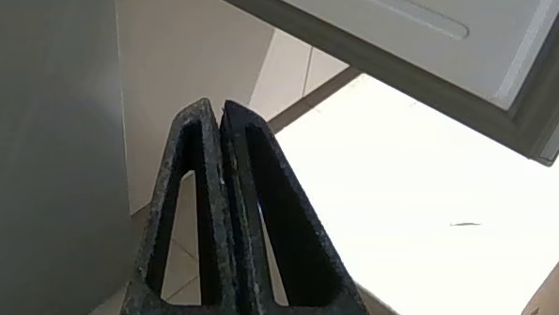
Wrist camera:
**Question:** How far off is the glossy tiled floor near (x=409, y=212) from whoever took this picture? I need it in cm.
**Answer:** roughly 144 cm

**Question:** Depth to the point at (x=63, y=266), please. I need it in cm.
**Answer:** roughly 96 cm

**Question:** How far does the camera sit from the point at (x=351, y=52)? I need it in cm.
**Answer:** roughly 48 cm

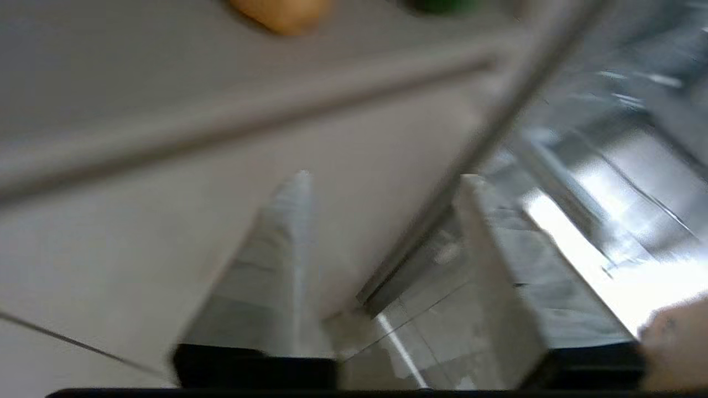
**Question:** How far off is the point at (x=294, y=30) from whoever took this picture? I need it in cm.
**Answer:** roughly 25 cm

**Question:** Depth to the point at (x=87, y=366), please. I need it in cm.
**Answer:** roughly 52 cm

**Question:** How far does the camera sit from the point at (x=52, y=375)? I need it in cm.
**Answer:** roughly 49 cm

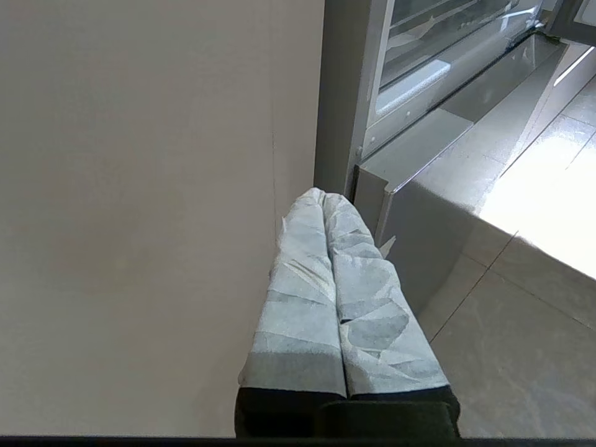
**Question:** How far off is the point at (x=18, y=425) from whoever took this picture? I need it in cm.
**Answer:** roughly 27 cm

**Question:** Depth to the point at (x=248, y=310), please. I need it in cm.
**Answer:** roughly 42 cm

**Question:** How far does the camera sit from the point at (x=375, y=213)? I need it in cm.
**Answer:** roughly 49 cm

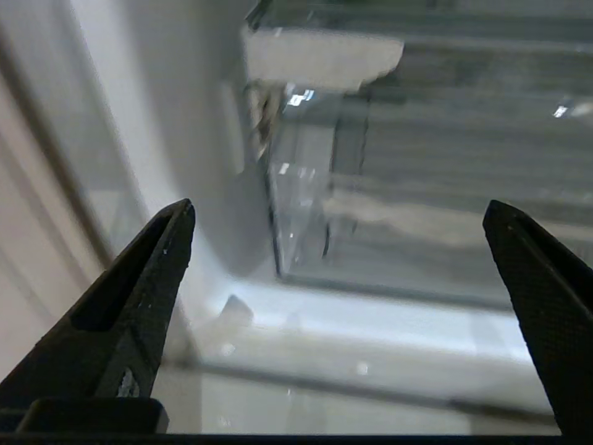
**Question:** How far off is the point at (x=78, y=279) from whoever took this picture? I need it in cm.
**Answer:** roughly 23 cm

**Question:** Depth to the point at (x=256, y=403), please. I need it in cm.
**Answer:** roughly 21 cm

**Question:** How far does the camera sit from the point at (x=466, y=407)? I need it in cm.
**Answer:** roughly 20 cm

